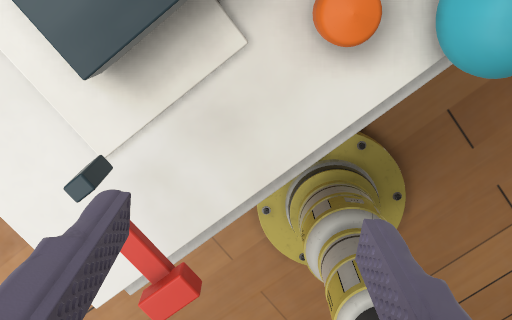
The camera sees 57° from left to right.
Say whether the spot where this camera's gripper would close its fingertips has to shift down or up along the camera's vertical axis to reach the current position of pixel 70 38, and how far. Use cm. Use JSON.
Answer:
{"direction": "up", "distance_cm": 11.8}

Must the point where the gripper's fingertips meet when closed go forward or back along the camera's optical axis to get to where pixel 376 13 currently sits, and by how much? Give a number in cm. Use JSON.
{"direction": "forward", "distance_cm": 20.4}

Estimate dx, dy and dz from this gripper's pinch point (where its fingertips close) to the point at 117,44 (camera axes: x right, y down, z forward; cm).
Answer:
(-10.4, -11.3, 20.0)

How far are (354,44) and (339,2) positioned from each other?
0.036m

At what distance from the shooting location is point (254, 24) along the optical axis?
1.377ft

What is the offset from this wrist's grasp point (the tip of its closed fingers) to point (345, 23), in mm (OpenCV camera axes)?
(74, -131, 203)

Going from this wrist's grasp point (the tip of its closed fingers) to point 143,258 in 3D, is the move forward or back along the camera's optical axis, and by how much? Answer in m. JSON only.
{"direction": "forward", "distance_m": 0.198}

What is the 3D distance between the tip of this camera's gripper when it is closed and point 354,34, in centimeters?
25.5

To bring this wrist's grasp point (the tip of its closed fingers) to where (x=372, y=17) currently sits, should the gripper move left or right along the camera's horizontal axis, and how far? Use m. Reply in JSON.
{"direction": "right", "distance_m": 0.095}

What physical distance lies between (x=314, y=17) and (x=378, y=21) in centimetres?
5.3

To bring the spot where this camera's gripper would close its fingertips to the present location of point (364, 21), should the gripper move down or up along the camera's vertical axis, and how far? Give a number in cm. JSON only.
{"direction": "up", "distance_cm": 13.2}

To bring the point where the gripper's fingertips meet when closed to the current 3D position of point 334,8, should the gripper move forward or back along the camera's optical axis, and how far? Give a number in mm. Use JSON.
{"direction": "forward", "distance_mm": 201}

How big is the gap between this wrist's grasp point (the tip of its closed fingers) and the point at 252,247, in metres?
1.281

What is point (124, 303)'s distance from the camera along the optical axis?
1.484 m

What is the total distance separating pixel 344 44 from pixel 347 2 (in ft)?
0.108

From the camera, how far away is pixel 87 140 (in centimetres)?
44.8

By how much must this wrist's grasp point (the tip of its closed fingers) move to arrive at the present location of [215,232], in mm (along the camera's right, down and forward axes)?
(-41, 57, 354)

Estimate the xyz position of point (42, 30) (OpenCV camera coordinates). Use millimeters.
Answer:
(-164, -100, 363)

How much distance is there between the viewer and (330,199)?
1.112 meters

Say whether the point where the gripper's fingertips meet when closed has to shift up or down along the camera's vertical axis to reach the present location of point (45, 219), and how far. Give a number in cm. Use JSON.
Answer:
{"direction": "down", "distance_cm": 3.7}
